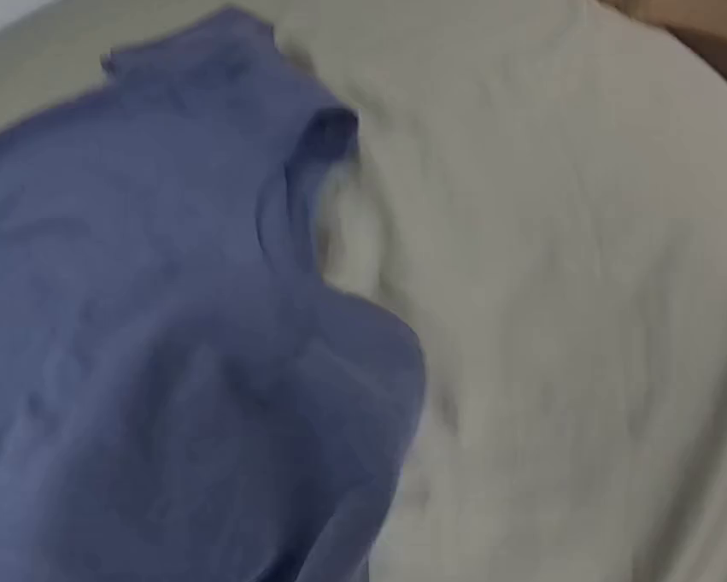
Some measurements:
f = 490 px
How much more distant from the viewpoint is the surface at x=430, y=52 than the surface at x=597, y=351, in cm?
Answer: Roughly 16.9 cm.
How much more distant from the viewpoint is the surface at x=372, y=65 than the surface at x=217, y=247, in cm?
Answer: Roughly 11.5 cm.
How much more distant from the viewpoint is the surface at x=166, y=196 than the surface at x=39, y=349, in cm?
Answer: Roughly 6.1 cm.
From the camera, how far is the surface at x=232, y=291, in cm?
Answer: Around 23.8 cm.
Any idea how far the surface at x=597, y=351 is from the surface at x=430, y=52, in cm?
Answer: Best guess: 28.1 cm.
How far is it from the surface at x=39, y=349 over to the surface at x=217, y=247, in cm?
Answer: Approximately 11.5 cm.
